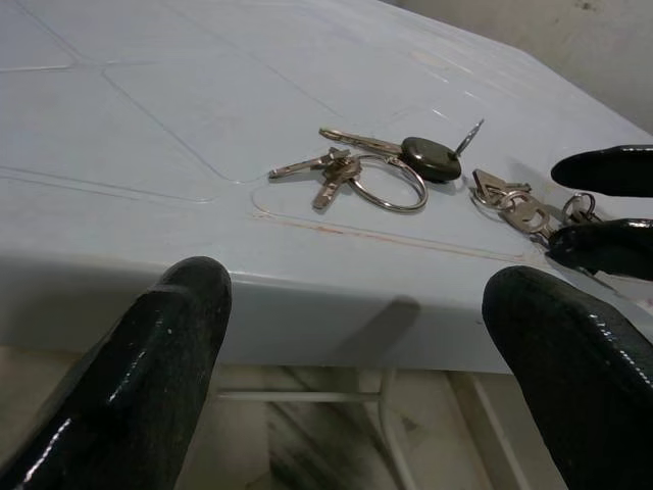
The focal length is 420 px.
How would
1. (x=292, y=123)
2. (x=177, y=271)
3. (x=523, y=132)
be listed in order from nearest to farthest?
(x=177, y=271) < (x=292, y=123) < (x=523, y=132)

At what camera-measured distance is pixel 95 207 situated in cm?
12.5

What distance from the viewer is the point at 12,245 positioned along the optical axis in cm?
10.5

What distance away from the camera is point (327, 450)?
32.40 inches

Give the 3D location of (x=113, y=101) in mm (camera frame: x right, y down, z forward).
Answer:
(-96, -62, 178)

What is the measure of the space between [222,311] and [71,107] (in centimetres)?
12.8

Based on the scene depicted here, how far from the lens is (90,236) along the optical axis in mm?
115

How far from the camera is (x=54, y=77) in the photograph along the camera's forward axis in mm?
179

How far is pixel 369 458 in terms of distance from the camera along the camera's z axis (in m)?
0.83

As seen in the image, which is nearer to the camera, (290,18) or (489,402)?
(290,18)

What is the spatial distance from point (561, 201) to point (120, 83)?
253mm

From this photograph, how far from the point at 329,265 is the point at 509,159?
19.9 cm

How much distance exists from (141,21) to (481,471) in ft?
3.23

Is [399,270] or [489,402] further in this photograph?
[489,402]

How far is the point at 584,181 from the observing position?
0.24m

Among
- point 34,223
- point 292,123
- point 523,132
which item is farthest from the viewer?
point 523,132

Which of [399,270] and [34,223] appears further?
[399,270]

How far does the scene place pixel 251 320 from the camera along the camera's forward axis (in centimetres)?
12.8

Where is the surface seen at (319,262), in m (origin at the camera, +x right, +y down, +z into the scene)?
(-0.004, 0.006, 0.139)

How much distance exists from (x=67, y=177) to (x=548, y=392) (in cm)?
14.6

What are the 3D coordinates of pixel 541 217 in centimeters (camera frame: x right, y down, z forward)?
(11.4, -1.4, 22.4)

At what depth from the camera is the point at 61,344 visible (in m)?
0.12

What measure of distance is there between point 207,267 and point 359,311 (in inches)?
2.35
